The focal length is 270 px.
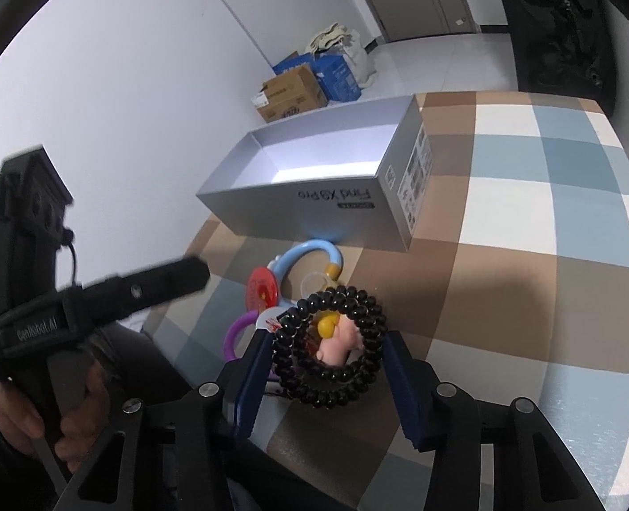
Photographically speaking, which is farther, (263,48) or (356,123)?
(263,48)

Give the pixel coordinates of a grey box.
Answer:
(321, 205)

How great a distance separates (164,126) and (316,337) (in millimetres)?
1061

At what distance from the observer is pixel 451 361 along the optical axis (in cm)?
11.5

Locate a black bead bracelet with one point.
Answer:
[330,348]

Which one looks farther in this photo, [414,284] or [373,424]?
[414,284]

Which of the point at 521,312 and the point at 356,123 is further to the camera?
the point at 356,123

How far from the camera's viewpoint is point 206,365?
0.629ft

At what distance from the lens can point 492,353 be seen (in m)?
0.11

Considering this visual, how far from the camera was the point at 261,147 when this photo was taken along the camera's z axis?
0.926ft

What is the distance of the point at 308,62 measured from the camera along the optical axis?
105.6 centimetres

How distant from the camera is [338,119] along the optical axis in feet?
0.69

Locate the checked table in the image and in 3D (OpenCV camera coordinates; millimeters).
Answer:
(521,232), at (124, -15, 130)

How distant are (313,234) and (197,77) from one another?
111.8 cm

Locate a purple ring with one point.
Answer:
[234, 333]

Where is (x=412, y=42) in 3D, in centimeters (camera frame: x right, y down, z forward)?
(77.2, -178.1, 165.5)

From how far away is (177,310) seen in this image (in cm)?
25.2

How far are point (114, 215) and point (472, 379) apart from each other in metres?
1.05

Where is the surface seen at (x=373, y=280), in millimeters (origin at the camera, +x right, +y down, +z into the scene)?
(36, 15, 166)

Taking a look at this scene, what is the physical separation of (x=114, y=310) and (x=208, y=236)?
225mm

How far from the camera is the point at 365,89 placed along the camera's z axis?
53.32 inches
